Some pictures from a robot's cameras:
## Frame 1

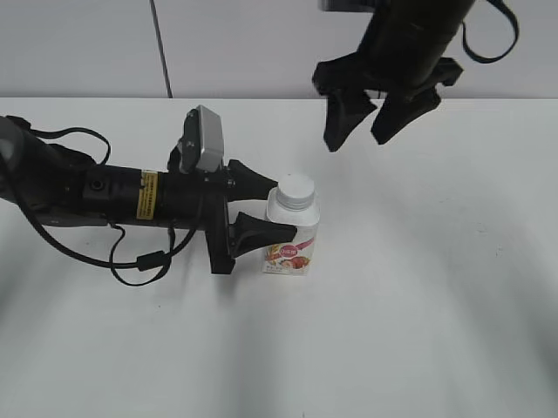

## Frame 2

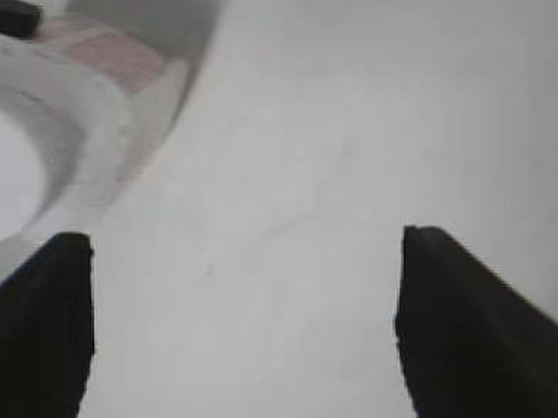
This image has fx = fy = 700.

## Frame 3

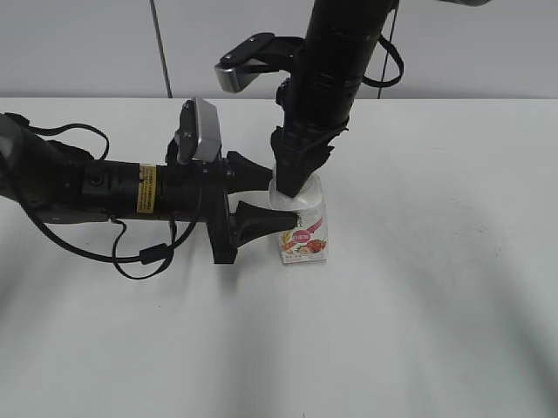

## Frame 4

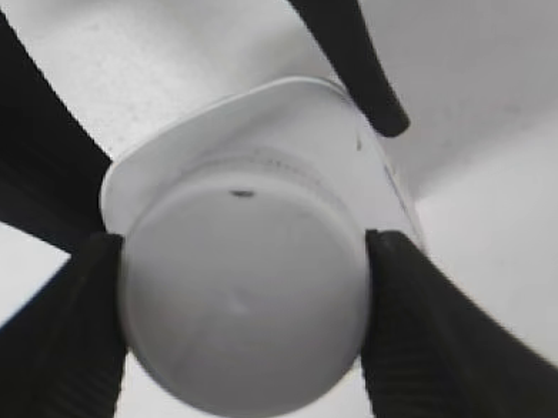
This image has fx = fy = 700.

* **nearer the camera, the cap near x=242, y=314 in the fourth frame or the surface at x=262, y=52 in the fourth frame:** cap near x=242, y=314 in the fourth frame
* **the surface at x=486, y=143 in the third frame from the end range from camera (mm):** 264
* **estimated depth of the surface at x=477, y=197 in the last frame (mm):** 234
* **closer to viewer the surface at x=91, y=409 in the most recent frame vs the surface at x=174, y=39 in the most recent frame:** surface at x=91, y=409 in the most recent frame
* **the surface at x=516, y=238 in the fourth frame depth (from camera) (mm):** 236
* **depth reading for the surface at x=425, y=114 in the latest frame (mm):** 228
